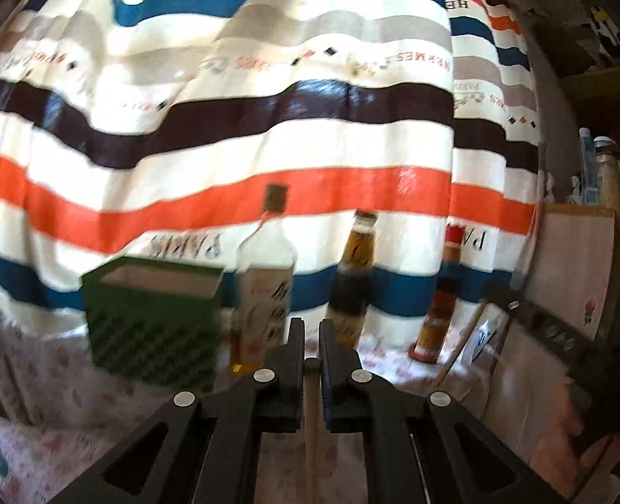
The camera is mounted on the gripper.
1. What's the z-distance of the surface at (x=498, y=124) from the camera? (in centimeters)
Relative to the camera, the surface at (x=498, y=124) sits at a depth of 33cm.
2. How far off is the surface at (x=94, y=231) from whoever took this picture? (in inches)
Seen from the camera, the surface at (x=94, y=231) lies at a depth of 11in.
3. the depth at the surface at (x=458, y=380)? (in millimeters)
The z-distance from the camera to the surface at (x=458, y=380) is 375mm.
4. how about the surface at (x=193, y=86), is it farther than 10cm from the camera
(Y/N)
Y
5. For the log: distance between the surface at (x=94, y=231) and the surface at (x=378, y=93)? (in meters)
The real-world distance between the surface at (x=94, y=231) and the surface at (x=378, y=93) is approximately 0.47m.
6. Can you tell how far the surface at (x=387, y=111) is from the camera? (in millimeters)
The surface at (x=387, y=111) appears at a camera distance of 319mm.
